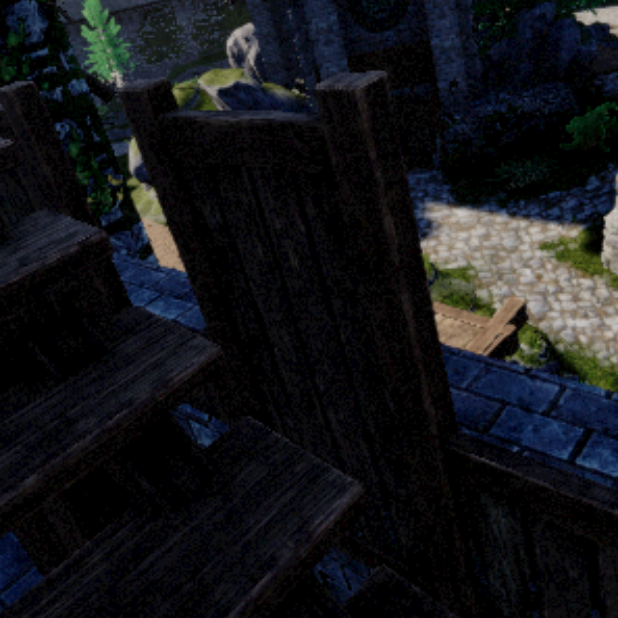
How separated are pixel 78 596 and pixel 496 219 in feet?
65.5

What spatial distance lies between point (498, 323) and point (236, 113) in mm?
8479

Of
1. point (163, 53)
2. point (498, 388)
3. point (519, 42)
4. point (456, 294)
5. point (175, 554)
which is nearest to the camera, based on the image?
point (175, 554)

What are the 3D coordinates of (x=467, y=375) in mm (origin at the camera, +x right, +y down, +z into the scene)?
(765, 302, 3214)

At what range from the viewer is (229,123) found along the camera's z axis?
2024 mm

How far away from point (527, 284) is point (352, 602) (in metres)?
17.5

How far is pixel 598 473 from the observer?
2.57 m

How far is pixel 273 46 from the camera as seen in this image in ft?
107

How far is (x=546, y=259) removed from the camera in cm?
1828

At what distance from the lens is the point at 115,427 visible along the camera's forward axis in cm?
123

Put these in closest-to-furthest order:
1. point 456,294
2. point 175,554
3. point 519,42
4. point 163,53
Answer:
point 175,554, point 456,294, point 519,42, point 163,53

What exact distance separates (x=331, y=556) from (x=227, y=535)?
238cm

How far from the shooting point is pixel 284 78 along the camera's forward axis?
109ft

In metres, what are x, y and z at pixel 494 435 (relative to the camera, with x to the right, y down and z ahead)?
(0.79, 0.52, 2.86)

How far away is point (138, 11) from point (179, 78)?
8.39 m

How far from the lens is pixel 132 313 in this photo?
5.04 feet

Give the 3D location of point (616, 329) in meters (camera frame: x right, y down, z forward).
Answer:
(7.57, 0.45, 16.01)

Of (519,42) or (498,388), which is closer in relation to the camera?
(498,388)

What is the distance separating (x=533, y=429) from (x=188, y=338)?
1923 mm

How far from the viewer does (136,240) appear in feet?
31.2

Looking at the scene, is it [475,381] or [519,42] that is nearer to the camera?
[475,381]

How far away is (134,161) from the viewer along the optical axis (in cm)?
2819

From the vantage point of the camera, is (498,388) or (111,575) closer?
(111,575)
